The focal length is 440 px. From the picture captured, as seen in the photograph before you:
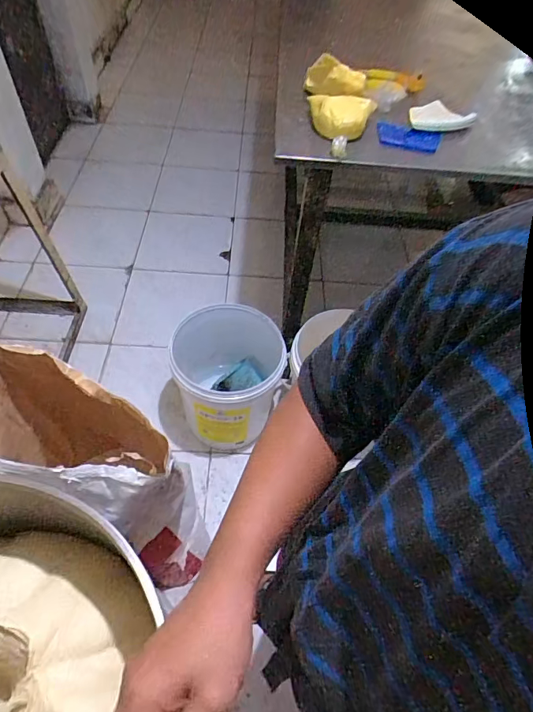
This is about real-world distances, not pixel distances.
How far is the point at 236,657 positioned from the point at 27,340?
5.585 feet

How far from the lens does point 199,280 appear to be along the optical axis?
1.91 m

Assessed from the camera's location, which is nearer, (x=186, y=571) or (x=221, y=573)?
(x=221, y=573)

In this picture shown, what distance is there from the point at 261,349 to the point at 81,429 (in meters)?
0.64

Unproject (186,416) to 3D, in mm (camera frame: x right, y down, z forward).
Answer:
(-275, 208, 1512)

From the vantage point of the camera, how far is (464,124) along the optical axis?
915 millimetres

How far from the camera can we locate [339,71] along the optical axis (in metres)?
0.86

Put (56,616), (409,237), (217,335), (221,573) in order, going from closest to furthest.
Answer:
1. (221,573)
2. (56,616)
3. (409,237)
4. (217,335)

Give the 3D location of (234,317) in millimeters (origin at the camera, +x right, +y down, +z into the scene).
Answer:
(-96, -116, 1327)

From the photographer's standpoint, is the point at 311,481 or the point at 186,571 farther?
the point at 186,571

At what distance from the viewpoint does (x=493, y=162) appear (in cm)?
91.5

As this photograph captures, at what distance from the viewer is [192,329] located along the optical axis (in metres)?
1.32

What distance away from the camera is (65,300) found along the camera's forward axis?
5.889 ft

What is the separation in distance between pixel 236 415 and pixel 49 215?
61.11 inches

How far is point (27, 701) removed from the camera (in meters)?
0.48

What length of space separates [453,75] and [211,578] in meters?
1.19

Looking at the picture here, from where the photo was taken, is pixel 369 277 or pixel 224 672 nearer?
pixel 224 672

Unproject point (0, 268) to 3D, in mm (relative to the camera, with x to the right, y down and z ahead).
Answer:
(-1147, -376, 1894)

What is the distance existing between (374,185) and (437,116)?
18.2cm

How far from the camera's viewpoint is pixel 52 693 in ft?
1.60

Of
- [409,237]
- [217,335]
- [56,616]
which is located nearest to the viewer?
[56,616]

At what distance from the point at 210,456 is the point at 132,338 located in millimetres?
775

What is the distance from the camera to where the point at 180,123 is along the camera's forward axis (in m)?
2.39
